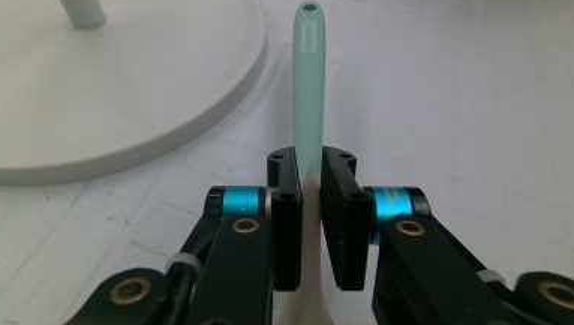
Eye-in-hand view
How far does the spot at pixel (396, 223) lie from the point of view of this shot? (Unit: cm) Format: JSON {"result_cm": 7.1}
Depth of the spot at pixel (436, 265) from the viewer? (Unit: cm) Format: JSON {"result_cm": 5.8}
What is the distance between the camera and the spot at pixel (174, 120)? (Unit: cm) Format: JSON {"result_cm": 14.6}
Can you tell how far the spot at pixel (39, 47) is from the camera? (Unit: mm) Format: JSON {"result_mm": 169}
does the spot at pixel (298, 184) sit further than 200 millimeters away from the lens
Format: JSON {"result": false}
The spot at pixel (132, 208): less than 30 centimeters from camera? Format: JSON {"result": true}
